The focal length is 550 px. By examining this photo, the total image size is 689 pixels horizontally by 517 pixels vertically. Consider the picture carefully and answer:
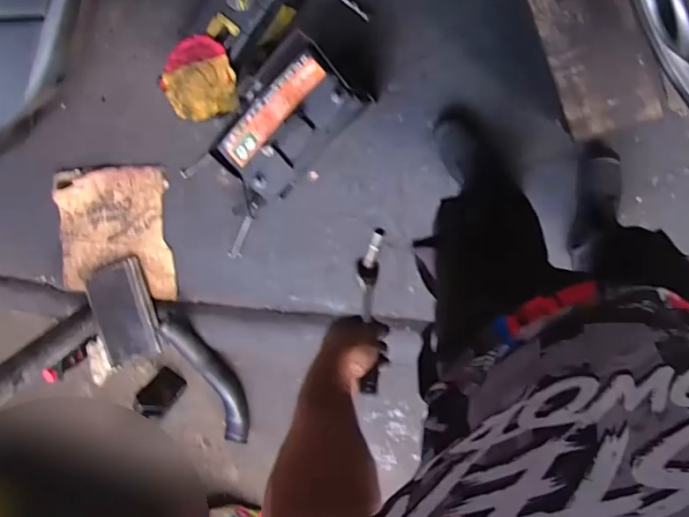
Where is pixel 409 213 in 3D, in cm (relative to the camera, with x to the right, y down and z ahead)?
(16.1, -11.1, 134.3)

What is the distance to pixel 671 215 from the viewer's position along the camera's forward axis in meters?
1.167

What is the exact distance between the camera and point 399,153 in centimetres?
129.9

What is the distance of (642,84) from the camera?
837 mm

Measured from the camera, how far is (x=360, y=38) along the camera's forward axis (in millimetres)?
1263

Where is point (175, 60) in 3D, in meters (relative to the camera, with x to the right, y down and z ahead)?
(-0.445, -0.458, 1.231)

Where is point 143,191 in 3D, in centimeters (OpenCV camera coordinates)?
(-61.6, -18.6, 154.5)

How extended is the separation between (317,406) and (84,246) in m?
1.410

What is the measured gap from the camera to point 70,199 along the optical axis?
165.5 cm

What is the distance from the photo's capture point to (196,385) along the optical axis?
170.1cm

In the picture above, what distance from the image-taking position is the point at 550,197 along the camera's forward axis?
47.92 inches

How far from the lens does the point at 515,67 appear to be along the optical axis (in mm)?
1188

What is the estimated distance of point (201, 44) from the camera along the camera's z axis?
1151 millimetres
